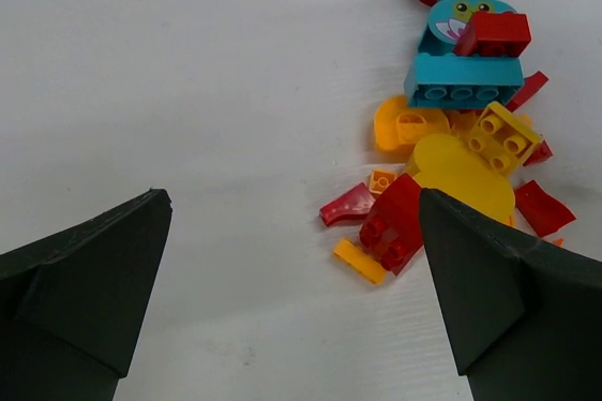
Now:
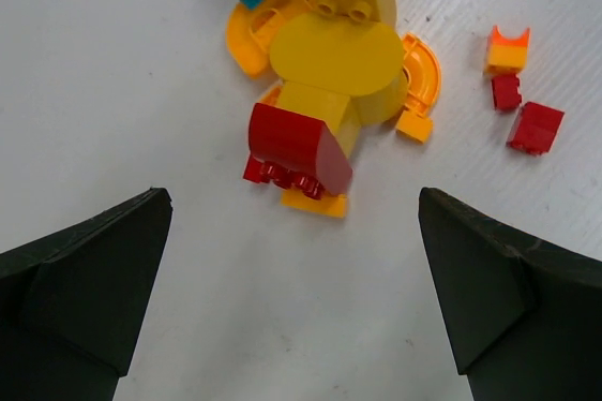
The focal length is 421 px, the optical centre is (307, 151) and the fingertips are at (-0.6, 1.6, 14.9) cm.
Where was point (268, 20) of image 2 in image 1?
[415, 122]
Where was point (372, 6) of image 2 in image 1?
[510, 164]
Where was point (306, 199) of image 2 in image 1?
[369, 262]
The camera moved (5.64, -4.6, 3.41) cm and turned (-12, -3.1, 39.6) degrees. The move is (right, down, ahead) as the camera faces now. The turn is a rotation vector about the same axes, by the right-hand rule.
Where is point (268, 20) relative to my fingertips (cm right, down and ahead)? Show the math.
In image 1: (415, 122)
Lens distortion: small
Corrected for the turn = (415, 122) rotated by (12, 3.1, -39.6) degrees = (367, -39)
Shift in x = 367 - 268 = 99 px
Pixels from centre = 367 - 307 = 60 px
Depth = (focal length × move right - pixels from centre × move ahead) / shift = (421 × 5.64 - 60 × 3.41) / 99 = (2374.44 - 204.6) / 99 = 2169.84 / 99 = 21.9 cm
Right of the camera = (x - centre x) × depth / focal length = (268 - 307) × 21.9 / 421 = -2.0 cm
Down from the camera = (y - centre y) × depth / focal length = (20 - 151) × 21.9 / 421 = -6.8 cm
Offset = (right, down, depth) - fingertips = (-2.0, -6.8, 21.9) - (-0.6, 1.6, 14.9) = (-1.4, -8.4, 7.0) cm
Would the fingertips close on that exact spot? no
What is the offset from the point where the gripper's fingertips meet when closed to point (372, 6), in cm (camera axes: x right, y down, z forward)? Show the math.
In image 1: (510, 164)
Lens distortion: small
Corrected for the turn = (510, 164) rotated by (12, 3.1, -39.6) degrees = (476, -71)
Shift in x = 476 - 372 = 104 px
Pixels from centre = 476 - 307 = 169 px
Depth = (focal length × move right - pixels from centre × move ahead) / shift = (421 × 5.64 - 169 × 3.41) / 104 = (2374.44 - 576.29) / 104 = 1798.15 / 104 = 17.3 cm
Right of the camera = (x - centre x) × depth / focal length = (372 - 307) × 17.3 / 421 = 2.7 cm
Down from the camera = (y - centre y) × depth / focal length = (6 - 151) × 17.3 / 421 = -6.0 cm
Offset = (right, down, depth) - fingertips = (2.7, -6.0, 17.3) - (-0.6, 1.6, 14.9) = (3.3, -7.6, 2.4) cm
Would the fingertips close on that exact spot? no
